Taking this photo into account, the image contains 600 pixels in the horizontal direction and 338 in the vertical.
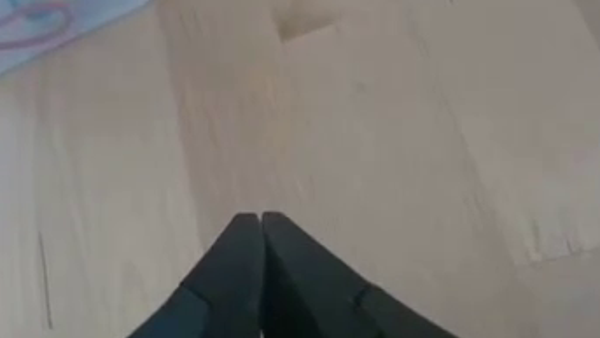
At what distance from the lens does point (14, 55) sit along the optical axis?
238mm

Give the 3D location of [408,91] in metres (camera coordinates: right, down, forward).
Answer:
(0.036, -0.026, 0.201)

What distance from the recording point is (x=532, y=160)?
18.7 cm

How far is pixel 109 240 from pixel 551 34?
168 mm

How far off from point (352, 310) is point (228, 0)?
18.1 centimetres

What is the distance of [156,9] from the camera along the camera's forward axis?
0.23 meters

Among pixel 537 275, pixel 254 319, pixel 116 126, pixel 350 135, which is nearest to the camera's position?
pixel 254 319

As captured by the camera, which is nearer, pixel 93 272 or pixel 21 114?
pixel 93 272

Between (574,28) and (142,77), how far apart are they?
153mm

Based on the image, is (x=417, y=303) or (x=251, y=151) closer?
(x=417, y=303)

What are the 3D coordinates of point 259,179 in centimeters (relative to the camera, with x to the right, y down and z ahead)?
(-1.5, 0.4, 20.3)

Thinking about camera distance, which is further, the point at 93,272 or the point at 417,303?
the point at 93,272

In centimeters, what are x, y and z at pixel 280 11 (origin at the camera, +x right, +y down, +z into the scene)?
(-0.8, -6.1, 22.0)

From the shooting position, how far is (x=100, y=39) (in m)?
0.23

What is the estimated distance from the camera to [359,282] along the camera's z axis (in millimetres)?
79

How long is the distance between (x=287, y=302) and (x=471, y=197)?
12.0cm

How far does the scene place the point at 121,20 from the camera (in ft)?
0.77

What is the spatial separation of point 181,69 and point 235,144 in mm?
41

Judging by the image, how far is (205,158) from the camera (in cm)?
21.0

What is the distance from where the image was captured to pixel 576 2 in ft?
0.65

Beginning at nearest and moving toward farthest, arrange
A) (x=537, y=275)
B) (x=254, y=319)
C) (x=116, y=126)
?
1. (x=254, y=319)
2. (x=537, y=275)
3. (x=116, y=126)

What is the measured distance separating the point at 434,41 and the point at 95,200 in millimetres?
138

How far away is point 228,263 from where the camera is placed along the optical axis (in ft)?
0.27
